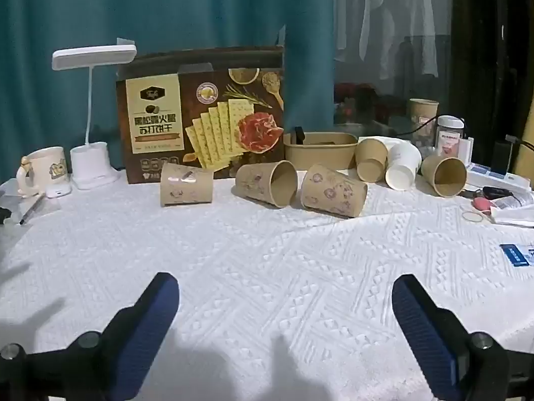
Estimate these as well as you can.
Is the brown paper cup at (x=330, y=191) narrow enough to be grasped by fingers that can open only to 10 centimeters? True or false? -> true
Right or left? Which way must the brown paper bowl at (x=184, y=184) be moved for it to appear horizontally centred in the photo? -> right
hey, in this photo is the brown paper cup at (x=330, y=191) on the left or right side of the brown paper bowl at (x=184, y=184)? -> right
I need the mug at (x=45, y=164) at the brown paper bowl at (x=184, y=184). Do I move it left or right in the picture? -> right
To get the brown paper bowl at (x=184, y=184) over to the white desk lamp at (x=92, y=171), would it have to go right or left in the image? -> left
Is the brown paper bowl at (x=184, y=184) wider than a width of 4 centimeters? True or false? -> true
